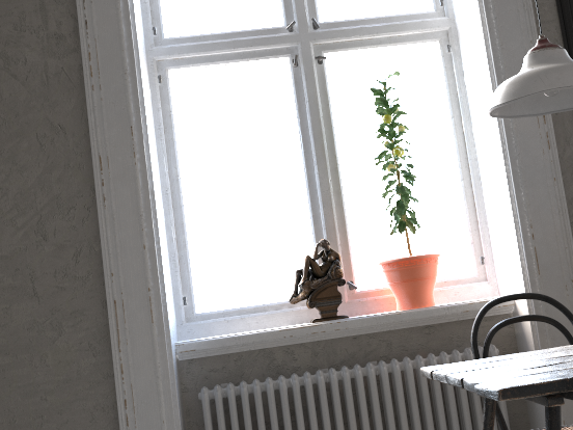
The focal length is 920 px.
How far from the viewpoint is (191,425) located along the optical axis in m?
3.59

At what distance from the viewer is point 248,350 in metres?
3.61

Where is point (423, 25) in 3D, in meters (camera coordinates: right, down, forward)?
(0.60, -0.83, 3.96)

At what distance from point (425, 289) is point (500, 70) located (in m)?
0.92

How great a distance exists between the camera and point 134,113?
3.47 metres

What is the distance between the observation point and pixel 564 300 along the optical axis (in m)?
3.46

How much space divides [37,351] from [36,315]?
129mm

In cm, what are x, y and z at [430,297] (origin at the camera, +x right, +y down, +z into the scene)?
(58, 33, 367)

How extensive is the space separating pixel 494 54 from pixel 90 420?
2048mm

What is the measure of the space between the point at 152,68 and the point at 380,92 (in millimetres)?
967

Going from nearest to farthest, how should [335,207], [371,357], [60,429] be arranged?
[60,429]
[371,357]
[335,207]

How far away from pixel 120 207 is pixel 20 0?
89 cm

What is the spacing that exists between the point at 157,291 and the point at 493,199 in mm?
1408

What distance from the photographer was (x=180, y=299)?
3790 millimetres

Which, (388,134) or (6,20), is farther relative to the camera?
(388,134)

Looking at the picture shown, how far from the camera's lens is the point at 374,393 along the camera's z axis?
11.6ft

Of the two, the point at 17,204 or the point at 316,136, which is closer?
the point at 17,204

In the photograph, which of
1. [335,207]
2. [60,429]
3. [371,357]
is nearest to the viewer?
[60,429]

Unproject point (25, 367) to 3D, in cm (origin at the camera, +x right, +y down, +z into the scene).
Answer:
(-93, 54, 338)

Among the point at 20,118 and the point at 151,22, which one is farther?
the point at 151,22

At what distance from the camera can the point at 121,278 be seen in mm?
3393

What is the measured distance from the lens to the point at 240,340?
3.58 meters

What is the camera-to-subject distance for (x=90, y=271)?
342cm
